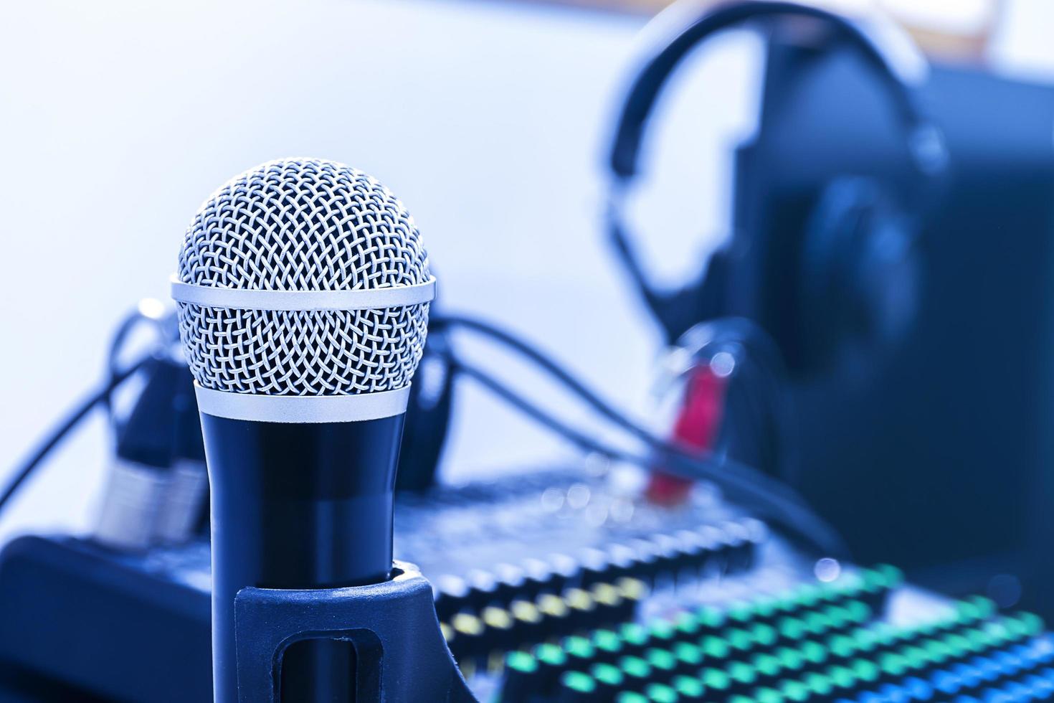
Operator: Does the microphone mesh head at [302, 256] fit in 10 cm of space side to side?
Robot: yes
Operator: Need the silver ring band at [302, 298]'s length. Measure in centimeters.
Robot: 5.3 cm
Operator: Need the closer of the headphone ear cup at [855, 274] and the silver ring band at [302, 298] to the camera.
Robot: the silver ring band
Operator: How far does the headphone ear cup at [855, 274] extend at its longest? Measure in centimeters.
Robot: 7.7 cm
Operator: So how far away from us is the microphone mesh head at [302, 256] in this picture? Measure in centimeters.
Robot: 34.5 cm
